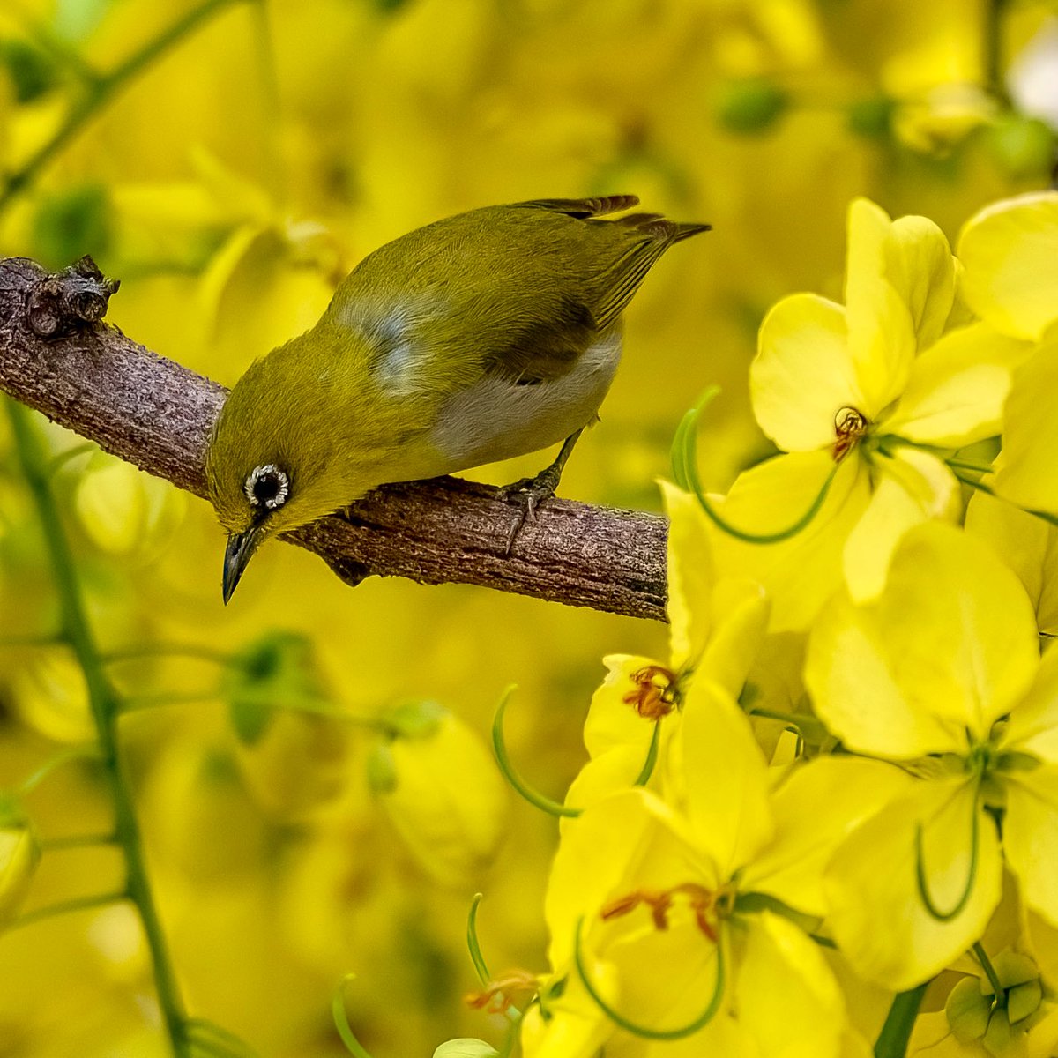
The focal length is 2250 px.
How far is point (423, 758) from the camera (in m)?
0.504
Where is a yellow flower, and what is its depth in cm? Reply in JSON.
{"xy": [862, 414], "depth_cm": 35.1}
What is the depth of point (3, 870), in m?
0.459
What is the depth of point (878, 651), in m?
0.329
